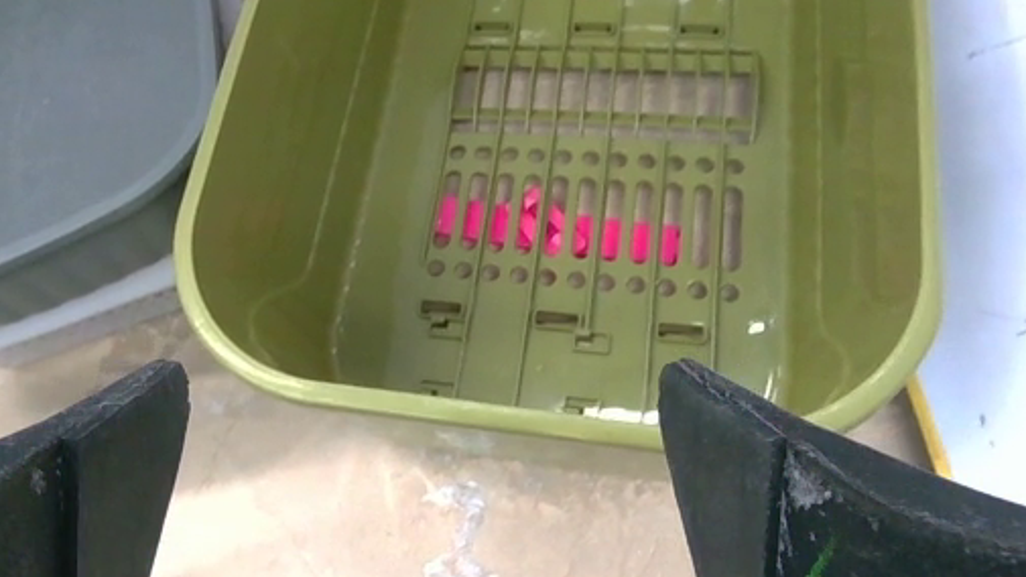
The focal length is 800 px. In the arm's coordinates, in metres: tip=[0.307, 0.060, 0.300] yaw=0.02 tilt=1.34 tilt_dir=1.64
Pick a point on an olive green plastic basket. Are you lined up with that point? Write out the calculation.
Olive green plastic basket: pixel (573, 110)
Going straight down, the gripper lands at: (544, 562)
Offset right in the picture ~ 0.036 m
Offset up in the picture ~ 0.254 m
Picture right, in the arm's axes = (cos(yaw), sin(yaw)) = (cos(0.02), sin(0.02)) = (1.000, 0.020)
Picture up, in the arm's axes = (-sin(yaw), cos(yaw)) = (-0.020, 1.000)
Move = offset right * picture right + offset up * picture up = 0.036 * (1.000, 0.020) + 0.254 * (-0.020, 1.000) = (0.031, 0.255) m
Target = tip + move = (0.307, 0.060) + (0.031, 0.255) = (0.338, 0.315) m
Distance to move = sqrt(0.031**2 + 0.255**2) = 0.257 m
Lined up (within 0.02 m)? 0.257 >= 0.02, so no
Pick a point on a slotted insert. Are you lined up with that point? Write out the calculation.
Slotted insert: pixel (573, 232)
Going straight down, the gripper lands at: (544, 562)
Offset right in the picture ~ 0.029 m
Offset up in the picture ~ 0.173 m
Picture right, in the arm's axes = (cos(yaw), sin(yaw)) = (cos(0.02), sin(0.02)) = (1.000, 0.020)
Picture up, in the arm's axes = (-sin(yaw), cos(yaw)) = (-0.020, 1.000)
Move = offset right * picture right + offset up * picture up = 0.029 * (1.000, 0.020) + 0.173 * (-0.020, 1.000) = (0.026, 0.174) m
Target = tip + move = (0.307, 0.060) + (0.026, 0.174) = (0.333, 0.234) m
Distance to move = sqrt(0.026**2 + 0.174**2) = 0.176 m
Lined up (within 0.02 m)? 0.176 >= 0.02, so no
